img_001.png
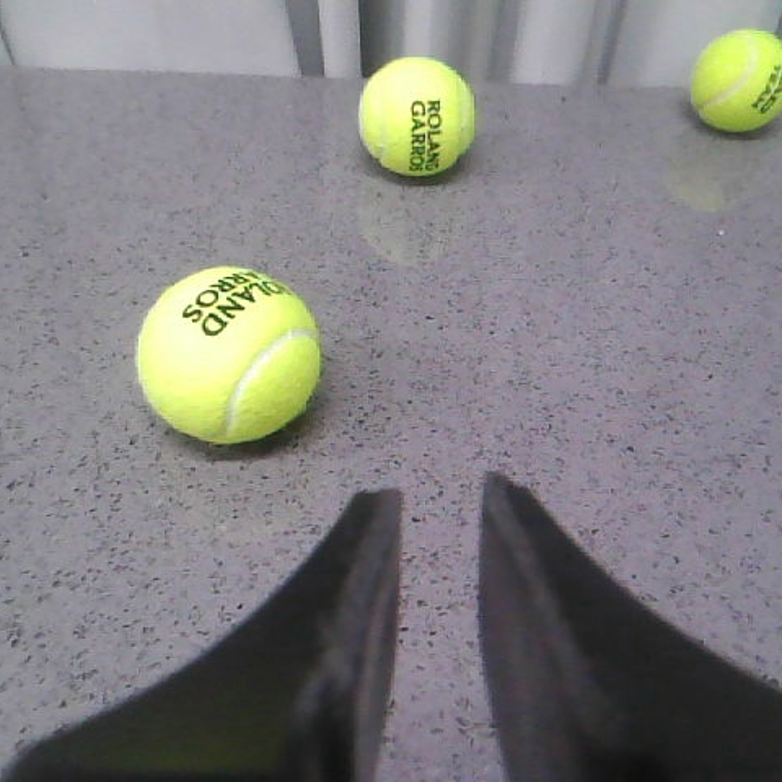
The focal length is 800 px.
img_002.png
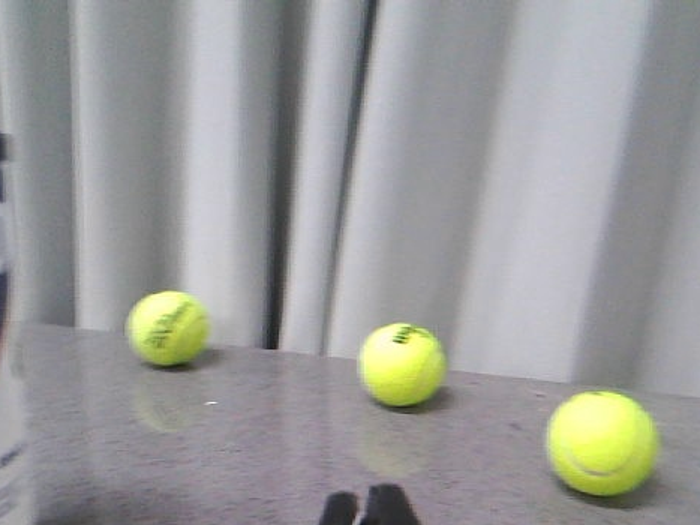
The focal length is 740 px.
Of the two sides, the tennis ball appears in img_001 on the left.
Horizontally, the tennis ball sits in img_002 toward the right.
